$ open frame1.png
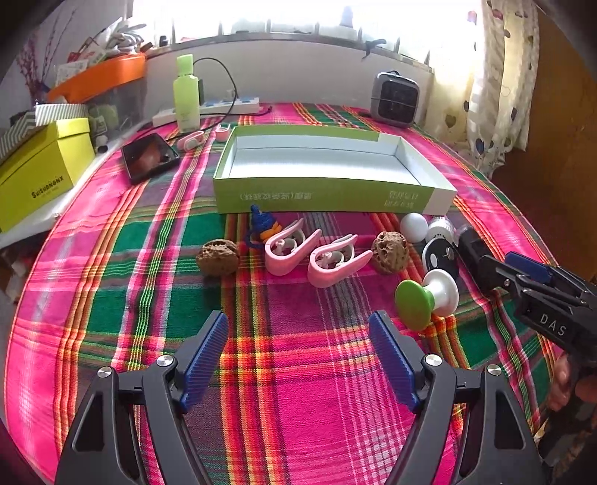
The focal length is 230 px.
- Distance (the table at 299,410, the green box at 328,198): 0.161 m
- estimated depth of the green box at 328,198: 0.192 m
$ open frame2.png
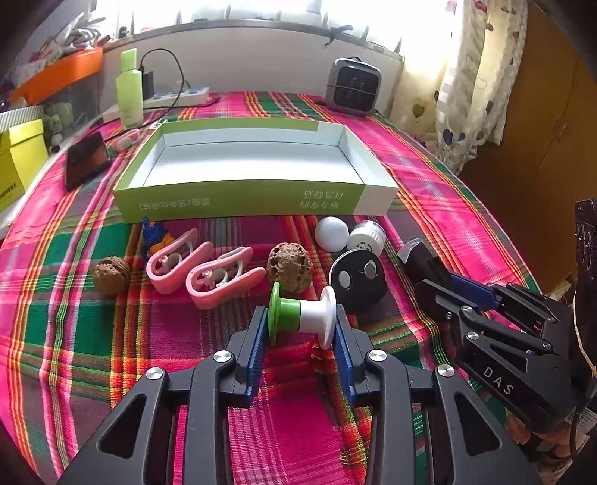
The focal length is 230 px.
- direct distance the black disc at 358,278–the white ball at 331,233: 0.039 m
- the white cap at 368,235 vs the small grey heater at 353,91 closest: the white cap
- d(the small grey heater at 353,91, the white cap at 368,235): 0.427 m
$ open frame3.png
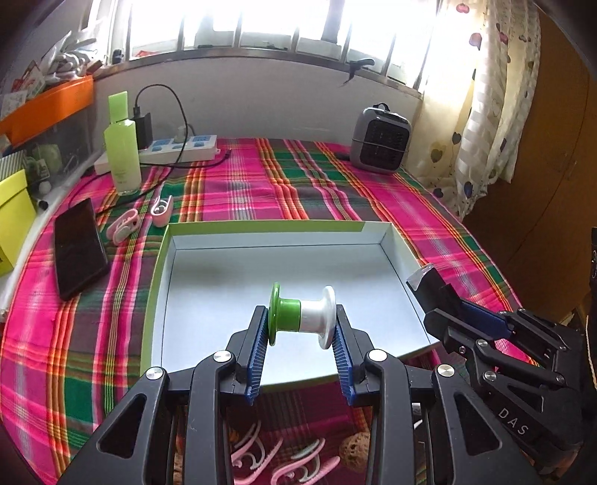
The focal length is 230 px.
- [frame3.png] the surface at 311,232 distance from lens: 0.236 m
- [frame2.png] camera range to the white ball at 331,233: 0.159 m
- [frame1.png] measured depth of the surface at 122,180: 0.234 m
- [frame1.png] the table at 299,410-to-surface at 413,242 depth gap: 0.088 m
